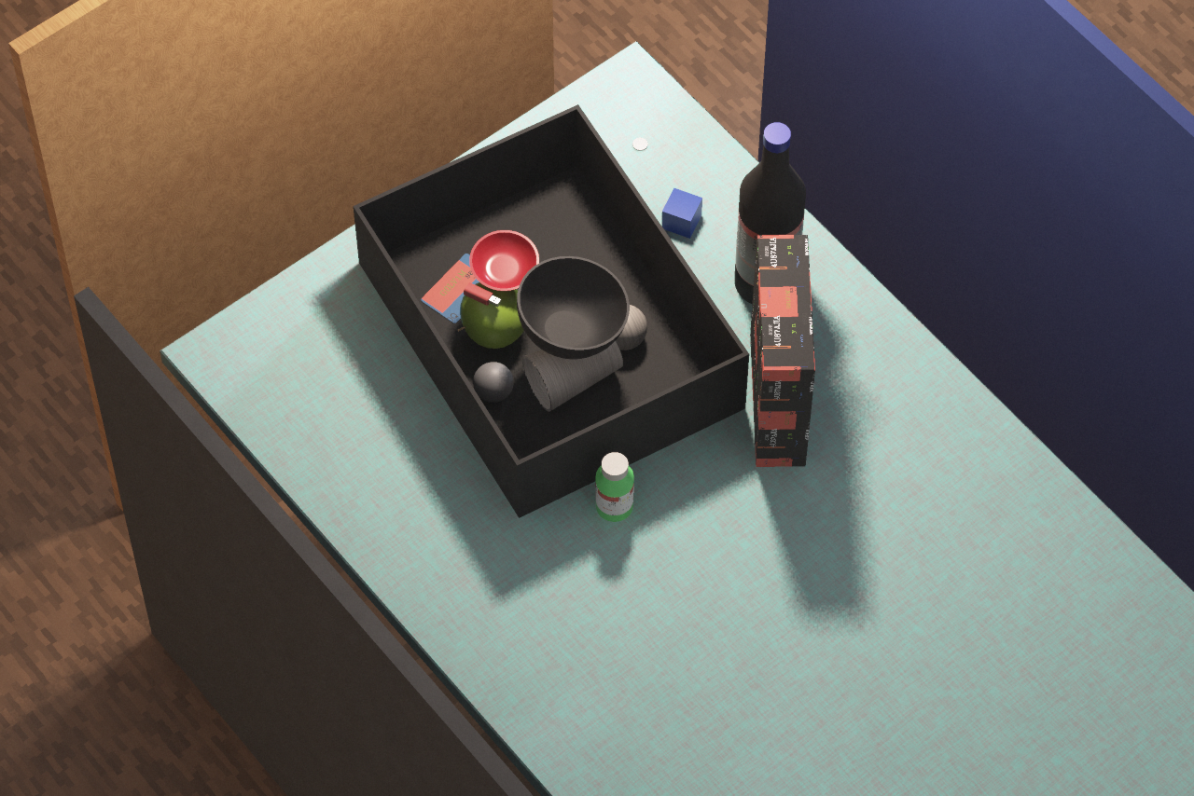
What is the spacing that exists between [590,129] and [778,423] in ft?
1.467

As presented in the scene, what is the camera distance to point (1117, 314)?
169.31 inches

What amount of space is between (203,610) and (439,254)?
1.758ft

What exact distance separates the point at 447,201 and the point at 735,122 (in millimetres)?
988

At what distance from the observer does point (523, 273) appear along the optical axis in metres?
4.134

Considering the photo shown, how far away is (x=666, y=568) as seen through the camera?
402.7 centimetres

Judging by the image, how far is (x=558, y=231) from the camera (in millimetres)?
4262

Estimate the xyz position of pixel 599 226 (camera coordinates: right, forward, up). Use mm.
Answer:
(3, 4265, 205)

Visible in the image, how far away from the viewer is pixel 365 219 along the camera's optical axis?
4130 mm

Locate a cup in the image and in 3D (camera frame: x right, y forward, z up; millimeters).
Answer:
[567,374], at (-34, 4086, 27)

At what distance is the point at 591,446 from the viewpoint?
4015 millimetres

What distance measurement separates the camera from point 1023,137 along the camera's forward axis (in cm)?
424.1

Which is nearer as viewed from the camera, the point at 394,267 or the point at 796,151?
the point at 394,267

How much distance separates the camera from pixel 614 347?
410.9cm

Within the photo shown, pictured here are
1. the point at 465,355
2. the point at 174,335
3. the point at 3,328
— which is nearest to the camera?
the point at 465,355

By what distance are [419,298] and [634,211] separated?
10.90 inches

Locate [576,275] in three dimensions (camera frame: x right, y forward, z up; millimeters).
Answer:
(-23, 4114, 142)

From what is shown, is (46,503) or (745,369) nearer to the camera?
(745,369)

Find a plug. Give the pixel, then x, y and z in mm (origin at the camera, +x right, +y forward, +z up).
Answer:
(481, 295), at (-133, 4104, 119)
